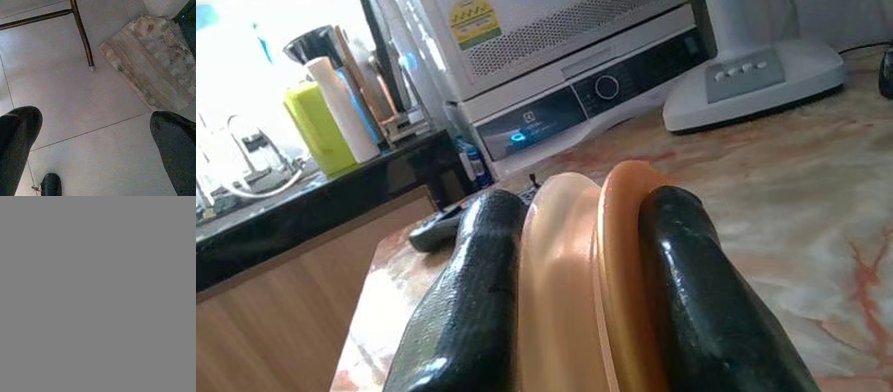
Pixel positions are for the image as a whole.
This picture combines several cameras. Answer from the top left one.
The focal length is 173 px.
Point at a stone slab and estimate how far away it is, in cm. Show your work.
Pixel: (154, 73)
Opposite edges: (127, 23), (190, 103)
Apparent span = √((190 − 127)² + (103 − 23)²) = 102 px
Physical span ≈ 40.2 cm
Distance = focal length × physical span ÷ apparent span = 173 × 40.2 ÷ 102 = 68.2 cm
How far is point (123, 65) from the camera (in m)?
0.679
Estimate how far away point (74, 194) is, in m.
0.584
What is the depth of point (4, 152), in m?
0.061
